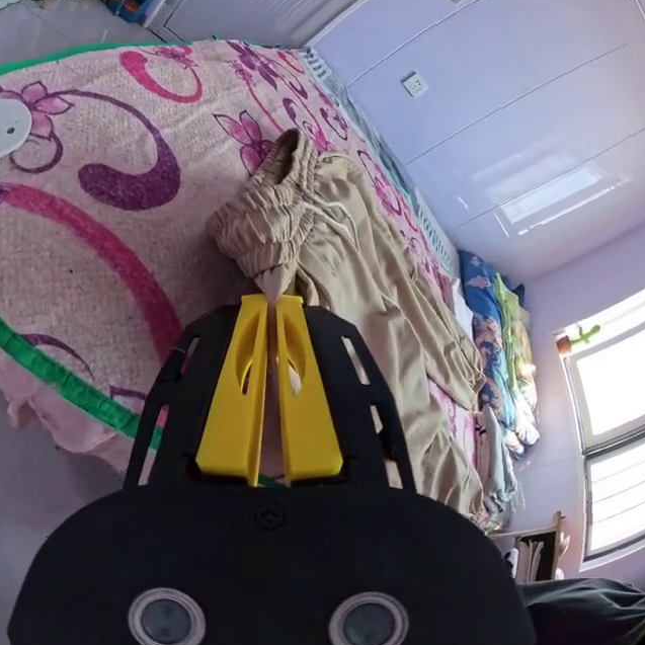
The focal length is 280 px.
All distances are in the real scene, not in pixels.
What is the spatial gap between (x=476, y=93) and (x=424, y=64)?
0.373 metres

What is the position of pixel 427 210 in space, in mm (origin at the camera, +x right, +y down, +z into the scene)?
(738, -742, 1792)

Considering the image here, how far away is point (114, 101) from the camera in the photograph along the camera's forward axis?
186 millimetres

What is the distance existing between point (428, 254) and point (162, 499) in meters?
1.381

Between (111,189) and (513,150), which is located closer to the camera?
(111,189)

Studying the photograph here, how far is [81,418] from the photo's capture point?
8.13 inches

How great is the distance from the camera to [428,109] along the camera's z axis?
1426 mm

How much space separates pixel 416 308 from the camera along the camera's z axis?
0.707 metres

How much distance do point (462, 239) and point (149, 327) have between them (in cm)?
237.5

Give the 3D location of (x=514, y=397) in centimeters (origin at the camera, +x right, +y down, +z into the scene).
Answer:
(109.3, 43.4, 140.3)

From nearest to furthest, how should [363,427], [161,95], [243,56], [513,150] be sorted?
[363,427] < [161,95] < [243,56] < [513,150]

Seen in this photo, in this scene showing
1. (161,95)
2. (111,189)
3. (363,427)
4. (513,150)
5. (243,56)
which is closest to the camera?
(363,427)

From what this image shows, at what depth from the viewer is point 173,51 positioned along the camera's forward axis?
0.933ft

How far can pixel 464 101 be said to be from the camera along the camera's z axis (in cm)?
133.7

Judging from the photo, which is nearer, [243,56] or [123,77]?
[123,77]

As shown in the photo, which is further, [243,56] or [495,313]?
[495,313]

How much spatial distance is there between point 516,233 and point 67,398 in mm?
2636

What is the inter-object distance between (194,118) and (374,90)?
65.74 inches

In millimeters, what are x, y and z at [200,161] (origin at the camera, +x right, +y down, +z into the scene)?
(-138, -188, 276)

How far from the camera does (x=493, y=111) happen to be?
1.339 m

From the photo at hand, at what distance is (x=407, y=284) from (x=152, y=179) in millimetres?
594

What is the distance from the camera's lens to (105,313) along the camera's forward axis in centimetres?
16.9

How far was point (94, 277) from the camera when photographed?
0.163 metres
